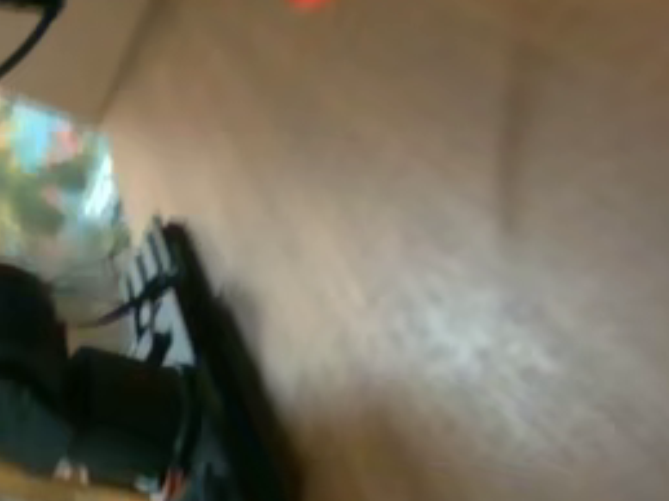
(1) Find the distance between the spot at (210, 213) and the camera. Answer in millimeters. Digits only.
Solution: 552
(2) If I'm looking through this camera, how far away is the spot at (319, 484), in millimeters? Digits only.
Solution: 365
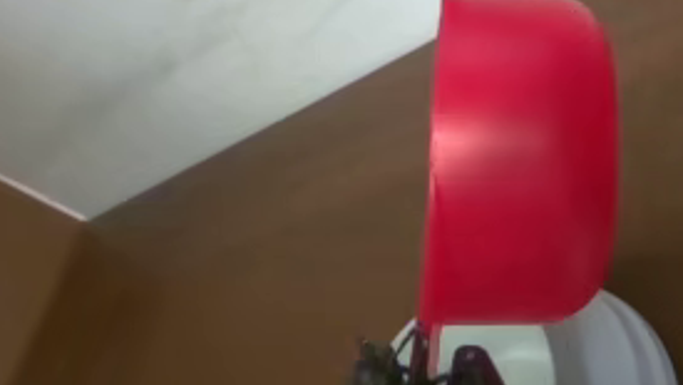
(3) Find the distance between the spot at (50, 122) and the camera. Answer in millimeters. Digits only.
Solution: 995
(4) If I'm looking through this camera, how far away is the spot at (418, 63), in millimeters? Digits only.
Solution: 721
